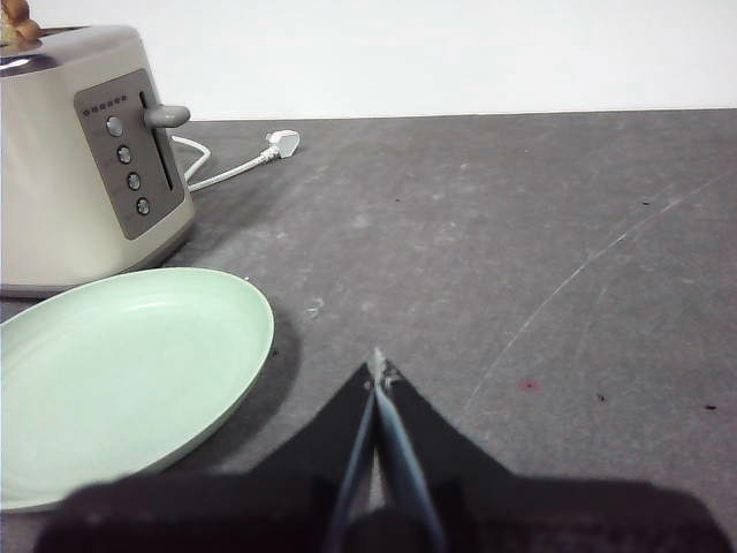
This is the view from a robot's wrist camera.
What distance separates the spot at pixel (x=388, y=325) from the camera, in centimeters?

The spot at pixel (x=388, y=325) sits about 35 cm away.

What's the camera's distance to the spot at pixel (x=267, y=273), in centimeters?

About 42 cm from the camera.

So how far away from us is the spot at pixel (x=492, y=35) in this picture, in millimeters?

Close to 672 mm.

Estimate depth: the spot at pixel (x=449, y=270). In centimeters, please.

That's 40 cm.

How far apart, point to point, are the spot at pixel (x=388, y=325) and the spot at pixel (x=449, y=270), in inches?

Close to 3 in.

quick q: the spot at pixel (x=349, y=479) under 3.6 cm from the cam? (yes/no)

No.

